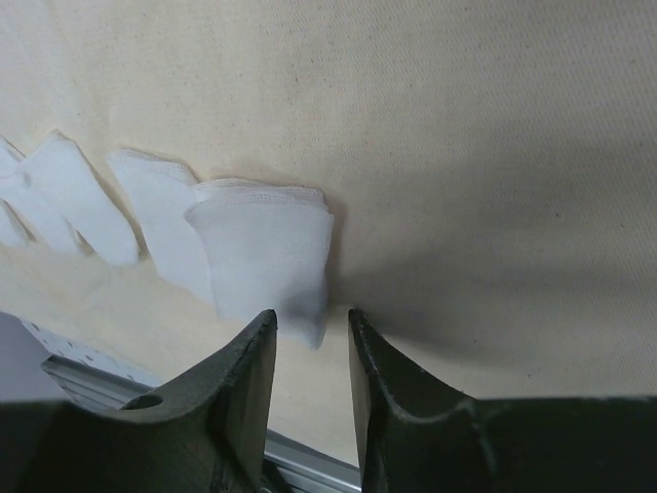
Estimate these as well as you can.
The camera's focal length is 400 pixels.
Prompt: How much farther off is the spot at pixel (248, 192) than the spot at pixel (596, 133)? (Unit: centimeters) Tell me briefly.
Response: The spot at pixel (248, 192) sits 5.1 cm further back.

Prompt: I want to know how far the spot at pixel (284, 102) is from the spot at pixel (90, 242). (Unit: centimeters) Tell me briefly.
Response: Best guess: 16.4 cm.

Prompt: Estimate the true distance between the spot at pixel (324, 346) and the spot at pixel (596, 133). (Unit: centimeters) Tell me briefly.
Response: About 12.5 cm, straight-line.

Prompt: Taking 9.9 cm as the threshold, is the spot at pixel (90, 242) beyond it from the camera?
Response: Yes

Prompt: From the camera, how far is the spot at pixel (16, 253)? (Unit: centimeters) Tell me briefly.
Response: Roughly 28.7 cm.

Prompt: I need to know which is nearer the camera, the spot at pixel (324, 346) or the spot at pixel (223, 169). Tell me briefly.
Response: The spot at pixel (223, 169).

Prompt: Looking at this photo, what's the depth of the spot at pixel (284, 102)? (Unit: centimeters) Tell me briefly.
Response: That's 10.9 cm.

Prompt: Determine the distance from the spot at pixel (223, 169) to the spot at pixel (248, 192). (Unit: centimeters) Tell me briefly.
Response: Around 1.4 cm.

